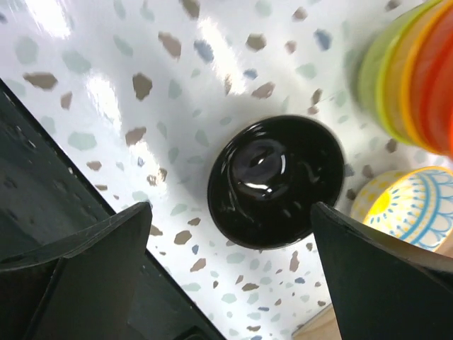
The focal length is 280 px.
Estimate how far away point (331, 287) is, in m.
0.119
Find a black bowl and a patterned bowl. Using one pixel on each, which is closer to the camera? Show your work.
Black bowl: at (280, 166), depth ≈ 25.5 cm
Patterned bowl: at (413, 212), depth ≈ 31.7 cm
Depths: 25.5 < 31.7
Closer to the camera: black bowl
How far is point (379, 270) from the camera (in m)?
0.081
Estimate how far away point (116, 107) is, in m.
0.218
